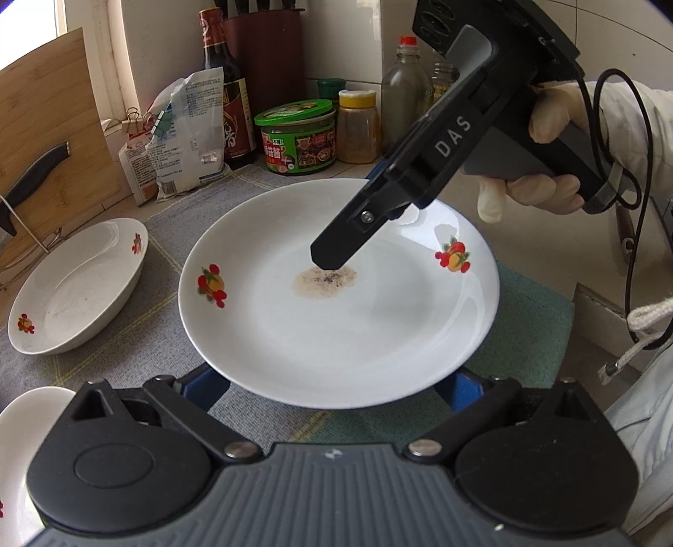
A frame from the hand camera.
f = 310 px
Input: I want the one farther from the camera, the white plate @ (336, 319) or the spot at pixel (260, 85).
Output: The spot at pixel (260, 85) is further away.
Input: Does the camera see the spot at pixel (260, 286) at a greater distance than the spot at pixel (130, 315)?
Output: nope
Input: Seen from the camera, which is farther off, the spot at pixel (205, 263) or the spot at pixel (128, 316)?
Output: The spot at pixel (128, 316) is further.
Input: Depth estimate for the spot at pixel (470, 293), please. Answer in centimeters.
Output: 15.4 cm.
Input: Which is nearer to us in this shot, the green cloth @ (533, 327) or the spot at pixel (515, 79)?
Output: It's the spot at pixel (515, 79).
Input: What's the length of the vector from the white plate @ (336, 319) to the green cloth @ (533, 327), in centimeters?
Output: About 14.4 cm.
